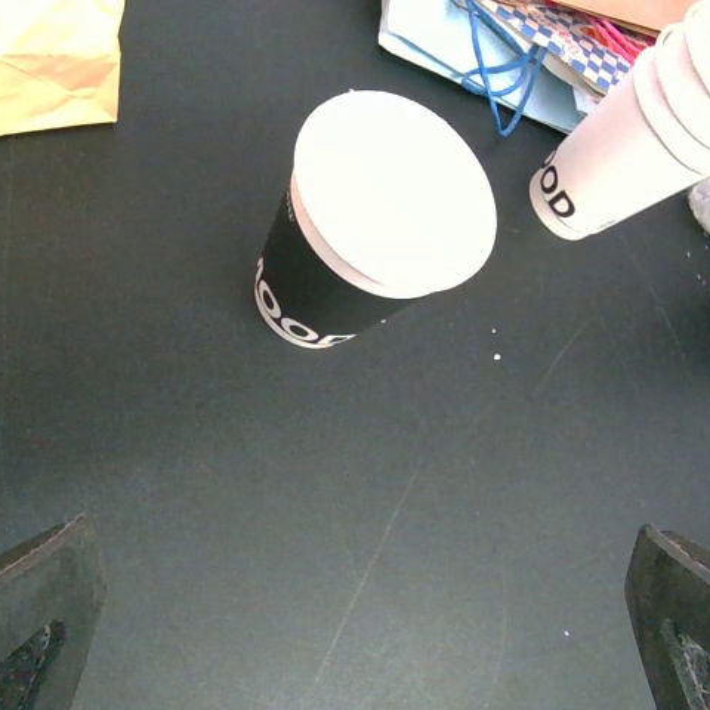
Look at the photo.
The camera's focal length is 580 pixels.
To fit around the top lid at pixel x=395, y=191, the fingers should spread 86 millimeters.
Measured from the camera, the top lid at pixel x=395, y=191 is 223 millimeters away.
